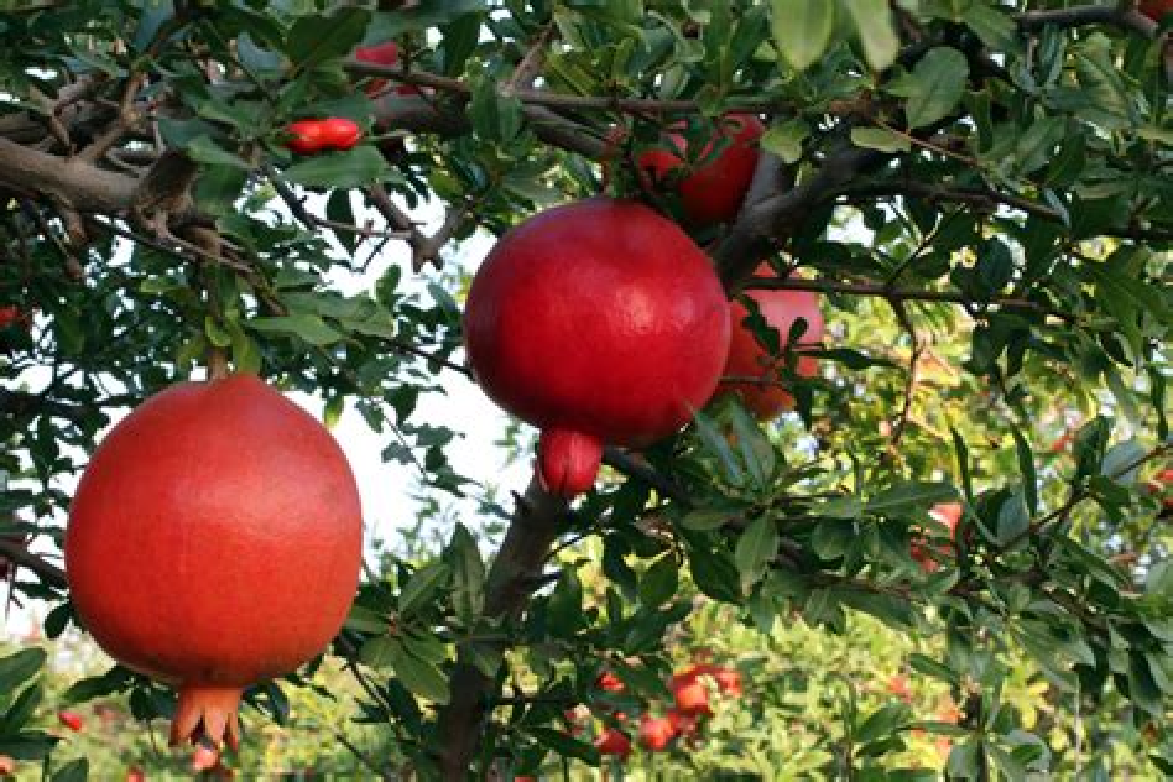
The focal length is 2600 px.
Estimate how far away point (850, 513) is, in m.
0.948
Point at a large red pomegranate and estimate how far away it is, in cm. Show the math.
Location: (214, 545)
Edge pixels: (184, 738), (238, 377)
Size in pixels = √((238 − 184)² + (738 − 377)²) = 365 px
Actual size ≈ 11.3 cm
Distance from the camera = focal length × actual size / size in pixels = 2600 × 11.3 / 365 = 80.5 cm
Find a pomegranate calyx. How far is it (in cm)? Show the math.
Location: (206, 716)
Edge pixels: (171, 721), (236, 713)
Size in pixels = √((236 − 171)² + (721 − 713)²) = 65 px
Actual size ≈ 2.1 cm
Distance from the camera = focal length × actual size / size in pixels = 2600 × 2.1 / 65 = 84.0 cm
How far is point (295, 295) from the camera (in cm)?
86.1
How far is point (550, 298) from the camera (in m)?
0.874
